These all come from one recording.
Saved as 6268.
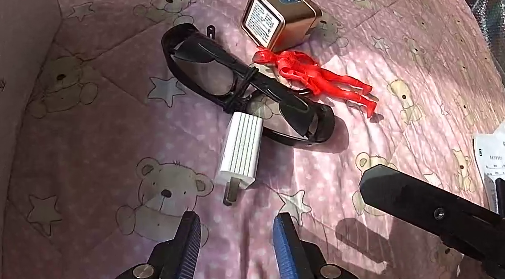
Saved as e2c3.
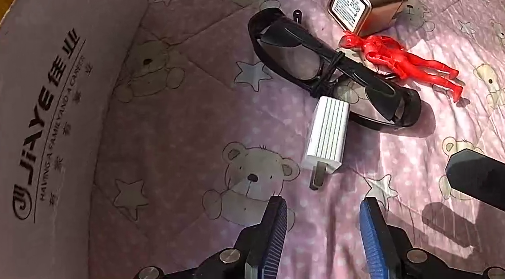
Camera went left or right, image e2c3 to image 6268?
right
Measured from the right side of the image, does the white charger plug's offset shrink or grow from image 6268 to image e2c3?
shrink
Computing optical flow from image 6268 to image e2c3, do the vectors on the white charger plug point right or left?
right
